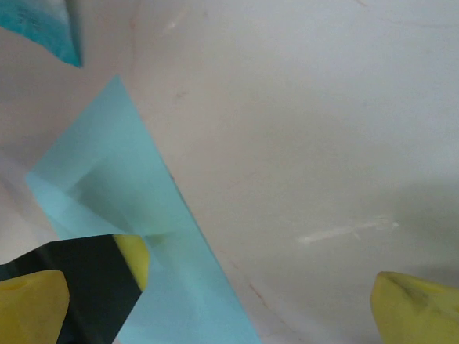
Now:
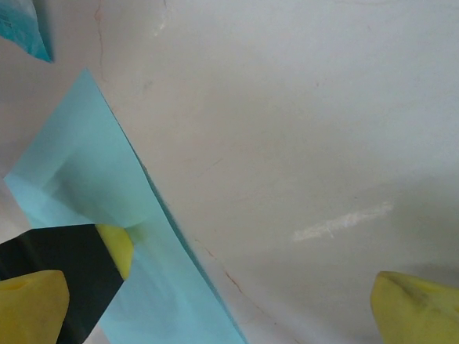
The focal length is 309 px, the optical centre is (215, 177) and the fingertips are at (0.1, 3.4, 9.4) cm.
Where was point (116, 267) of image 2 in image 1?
[134, 278]
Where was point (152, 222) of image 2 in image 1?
[178, 232]
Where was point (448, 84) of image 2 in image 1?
out of view
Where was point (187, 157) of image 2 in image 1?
[219, 168]
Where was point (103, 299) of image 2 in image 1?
[121, 312]
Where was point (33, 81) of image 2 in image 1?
[59, 84]
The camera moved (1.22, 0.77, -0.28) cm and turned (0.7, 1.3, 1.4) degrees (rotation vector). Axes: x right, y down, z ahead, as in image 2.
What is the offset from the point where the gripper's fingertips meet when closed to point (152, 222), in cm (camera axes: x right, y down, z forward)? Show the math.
In image 1: (178, 232)
Lens distortion: small
With the camera's turn undone = (178, 232) rotated by (-0.7, -1.3, -1.4) degrees = (172, 237)
Disparity in x = 172 - 152 = 20 px
Pixels from centre = 172 - 215 = -43 px
Depth = (focal length · move right - pixels from centre · move ahead) / disparity = (309 · 1.22 - (-43) · (-0.28)) / 20 = (376.98 - 12.04) / 20 = 364.94 / 20 = 18.2 cm
Right of the camera = (x - centre x) · depth / focal length = (152 - 215) · 18.2 / 309 = -3.7 cm
Down from the camera = (y - centre y) · depth / focal length = (222 - 177) · 18.2 / 309 = 2.7 cm
From the fingertips = (right, down, depth) - fingertips = (-3.7, 2.7, 18.2) - (0.1, 3.4, 9.4) = (-3.8, -0.7, 8.8) cm
If I closed now, would that point be between the fingertips? no
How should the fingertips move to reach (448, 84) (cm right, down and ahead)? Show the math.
In image 1: out of view, so can't triangulate
Estimated depth ≈ 8.0 cm
Right of the camera = (x - centre x) · depth / focal length = (448 - 215) · 8.0 / 309 = 6.0 cm
Down from the camera = (y - centre y) · depth / focal length = (84 - 177) · 8.0 / 309 = -2.4 cm
From the fingertips = (right, down, depth) - fingertips = (6.0, -2.4, 8.0) - (0.1, 3.4, 9.4) = (5.9, -5.8, -1.4) cm
If I closed now, would that point be between the fingertips? no
